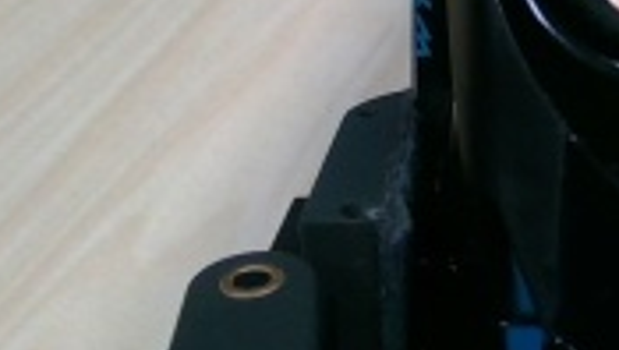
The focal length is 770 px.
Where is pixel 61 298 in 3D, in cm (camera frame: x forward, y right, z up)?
(20.3, -5.7, -2.9)

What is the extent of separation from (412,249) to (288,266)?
1.4 cm

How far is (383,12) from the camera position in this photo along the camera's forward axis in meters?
0.232

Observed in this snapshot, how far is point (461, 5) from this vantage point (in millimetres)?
77

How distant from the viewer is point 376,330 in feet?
0.249

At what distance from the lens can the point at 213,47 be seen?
23.8cm

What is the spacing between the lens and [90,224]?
213mm

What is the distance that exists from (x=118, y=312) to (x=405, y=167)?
131 millimetres

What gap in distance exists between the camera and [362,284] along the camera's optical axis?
0.246 feet

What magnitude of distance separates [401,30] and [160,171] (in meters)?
0.078

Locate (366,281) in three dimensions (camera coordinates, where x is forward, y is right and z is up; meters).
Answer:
(0.075, 0.006, -0.010)

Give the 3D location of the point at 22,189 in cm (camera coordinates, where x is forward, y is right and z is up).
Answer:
(22.3, -7.3, -0.3)

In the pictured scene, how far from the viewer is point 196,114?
0.225 meters

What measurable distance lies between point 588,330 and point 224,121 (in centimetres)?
16.1

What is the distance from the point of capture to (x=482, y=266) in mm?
77

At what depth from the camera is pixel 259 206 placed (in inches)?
8.05

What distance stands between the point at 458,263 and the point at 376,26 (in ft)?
0.521

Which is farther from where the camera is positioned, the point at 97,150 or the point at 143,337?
the point at 97,150

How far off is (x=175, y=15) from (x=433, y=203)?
17.9cm
